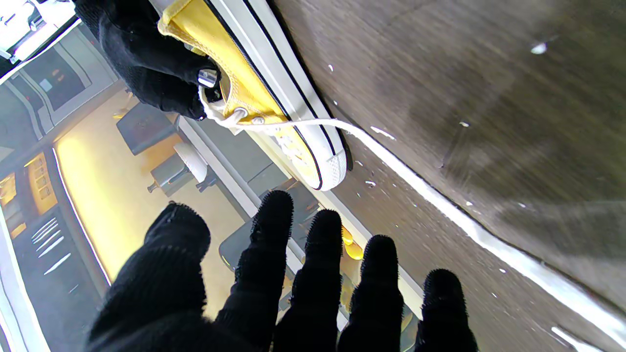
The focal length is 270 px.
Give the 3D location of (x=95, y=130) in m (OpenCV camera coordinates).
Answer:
(-0.599, -0.170, 0.763)

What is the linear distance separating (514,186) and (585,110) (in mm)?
49

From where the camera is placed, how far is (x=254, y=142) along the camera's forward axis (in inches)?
26.44

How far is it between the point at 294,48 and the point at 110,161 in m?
0.74

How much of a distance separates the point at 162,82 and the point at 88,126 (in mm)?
719

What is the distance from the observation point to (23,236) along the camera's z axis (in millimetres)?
695

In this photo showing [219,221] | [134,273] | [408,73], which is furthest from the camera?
[219,221]

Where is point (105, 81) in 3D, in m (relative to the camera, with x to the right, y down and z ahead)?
(-0.613, -0.334, 0.820)

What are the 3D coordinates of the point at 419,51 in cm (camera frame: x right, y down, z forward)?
(4.6, -5.4, 10.4)

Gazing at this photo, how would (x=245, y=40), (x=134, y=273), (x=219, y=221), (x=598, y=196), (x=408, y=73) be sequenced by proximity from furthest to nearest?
(x=219, y=221) → (x=245, y=40) → (x=408, y=73) → (x=598, y=196) → (x=134, y=273)

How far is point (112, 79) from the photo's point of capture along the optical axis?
81.9 centimetres

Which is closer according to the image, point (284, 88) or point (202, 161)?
point (284, 88)

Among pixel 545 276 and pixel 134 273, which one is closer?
pixel 134 273

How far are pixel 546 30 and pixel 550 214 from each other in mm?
77

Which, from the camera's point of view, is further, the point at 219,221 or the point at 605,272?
the point at 219,221

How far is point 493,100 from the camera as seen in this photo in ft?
0.30

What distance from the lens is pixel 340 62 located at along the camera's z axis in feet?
0.53

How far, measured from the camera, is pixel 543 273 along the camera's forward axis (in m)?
0.13

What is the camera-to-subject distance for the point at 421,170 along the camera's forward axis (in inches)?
6.89

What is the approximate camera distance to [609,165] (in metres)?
0.08

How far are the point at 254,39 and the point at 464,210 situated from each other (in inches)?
6.85

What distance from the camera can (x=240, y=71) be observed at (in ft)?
0.62

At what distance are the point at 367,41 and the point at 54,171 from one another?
0.95 meters
